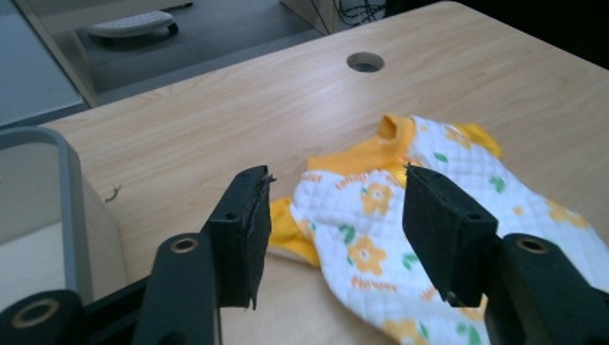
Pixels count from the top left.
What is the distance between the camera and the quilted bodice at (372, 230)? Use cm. 23.5 centimetres or so.
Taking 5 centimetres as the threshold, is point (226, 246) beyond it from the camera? yes
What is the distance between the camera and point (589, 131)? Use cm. It's about 32.1 centimetres away.
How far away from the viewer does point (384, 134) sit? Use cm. Roughly 30.0 centimetres from the viewpoint.
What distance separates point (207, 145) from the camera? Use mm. Point (207, 145) sits about 316 millimetres away.
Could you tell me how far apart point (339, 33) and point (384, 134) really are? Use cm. The distance is about 23.2 centimetres.
